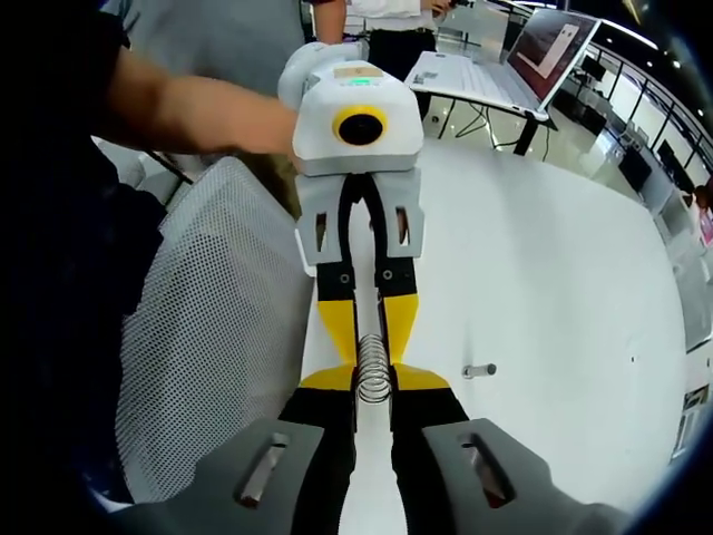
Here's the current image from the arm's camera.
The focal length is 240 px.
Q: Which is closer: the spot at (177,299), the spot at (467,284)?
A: The spot at (177,299)
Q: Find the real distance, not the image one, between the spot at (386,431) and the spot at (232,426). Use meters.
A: Approx. 0.17 m
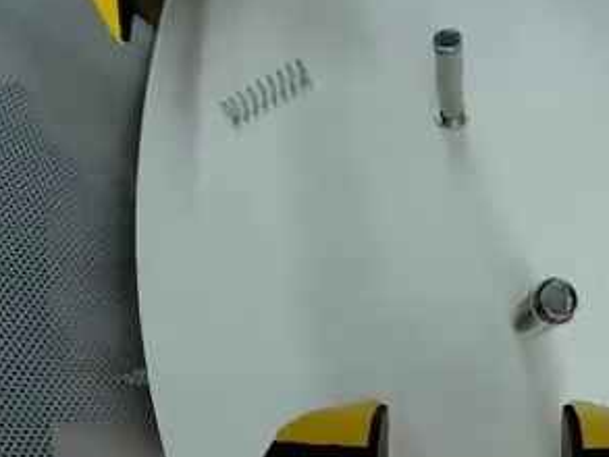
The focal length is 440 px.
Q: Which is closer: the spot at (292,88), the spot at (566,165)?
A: The spot at (566,165)
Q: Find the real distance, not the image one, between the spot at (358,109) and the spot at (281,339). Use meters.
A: Approx. 0.12 m
